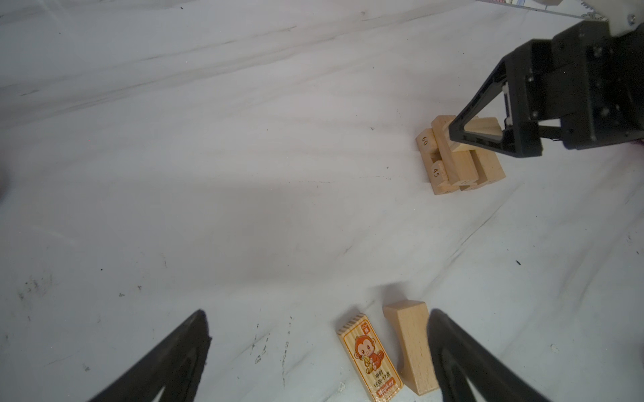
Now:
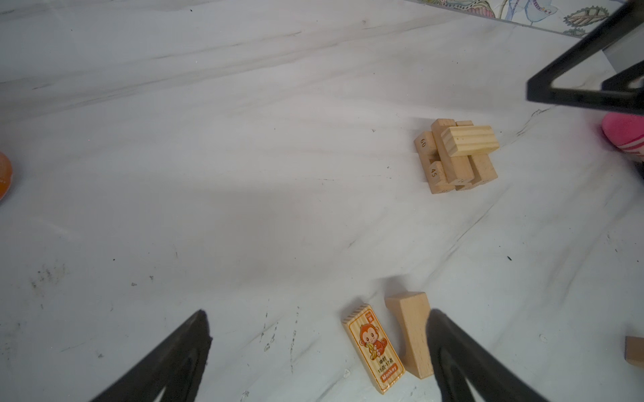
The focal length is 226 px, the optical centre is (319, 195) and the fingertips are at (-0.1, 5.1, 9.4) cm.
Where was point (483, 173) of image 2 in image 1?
[489, 173]
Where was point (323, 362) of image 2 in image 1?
[316, 375]
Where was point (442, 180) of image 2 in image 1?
[444, 181]
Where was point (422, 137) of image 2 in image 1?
[423, 135]
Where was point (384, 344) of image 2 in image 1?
[381, 357]
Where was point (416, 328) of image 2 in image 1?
[414, 340]
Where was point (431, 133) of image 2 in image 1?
[432, 131]
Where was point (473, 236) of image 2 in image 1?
[479, 239]
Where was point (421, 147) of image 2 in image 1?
[423, 145]
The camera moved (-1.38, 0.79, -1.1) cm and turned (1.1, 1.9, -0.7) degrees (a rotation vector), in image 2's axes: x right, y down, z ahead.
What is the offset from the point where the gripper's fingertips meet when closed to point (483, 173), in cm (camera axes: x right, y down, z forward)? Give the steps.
Match in image 1: (489, 173)
Lens distortion: small
Corrected for the turn = (489, 173) rotated by (-1.1, -1.9, 0.7) degrees = (478, 180)
Disparity in y = 180 - 173 = 7 px, too small to triangulate
Depth by eye: about 25.8 cm
Right of the camera: about 18.8 cm
Down from the camera: about -2.3 cm
Offset = (right, down, depth) - fingertips = (18.8, -2.3, 25.8) - (-0.1, 5.1, 9.4) = (18.9, -7.4, 16.4) cm
Between the fingers? no
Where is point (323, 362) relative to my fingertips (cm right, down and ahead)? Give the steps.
Match in image 1: (316, 375)
Lens distortion: small
Corrected for the turn = (316, 375) rotated by (-1.1, -1.9, 0.7) degrees = (306, 382)
Disparity in y = 382 - 362 = 20 px
Pixels from centre = 382 - 195 = 187 px
Depth = (focal length * move down - pixels from centre * move ahead) / disparity = (226 * 0.79 - 187 * (-1.1)) / 20 = (178.54 - (-205.7)) / 20 = 384.24 / 20 = 19.2 cm
Right of the camera: about 0.4 cm
Down from the camera: about 13.3 cm
Offset = (right, down, depth) - fingertips = (0.4, 13.3, 19.2) - (-0.1, 5.1, 9.4) = (0.5, 8.2, 9.8) cm
Between the fingers? no
